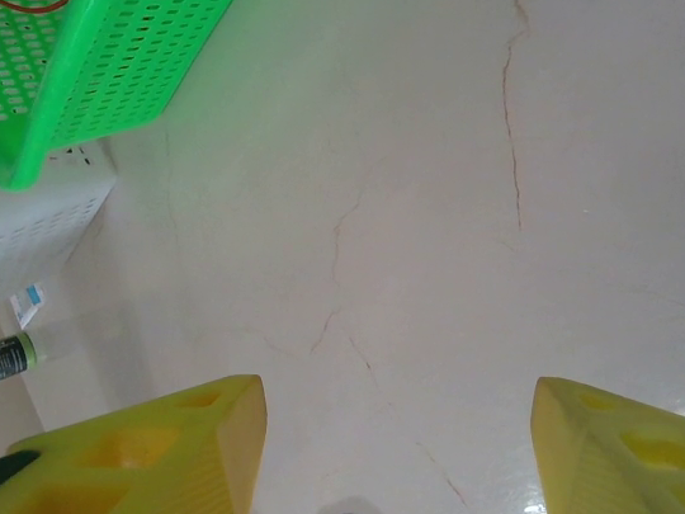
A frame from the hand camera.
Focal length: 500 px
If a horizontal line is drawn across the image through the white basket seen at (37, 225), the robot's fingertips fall below it.
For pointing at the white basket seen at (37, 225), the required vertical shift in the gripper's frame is down.
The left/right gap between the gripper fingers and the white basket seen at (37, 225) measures 260 mm to the left.
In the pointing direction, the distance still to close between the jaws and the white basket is 247 mm.
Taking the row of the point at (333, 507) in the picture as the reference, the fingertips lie above it.
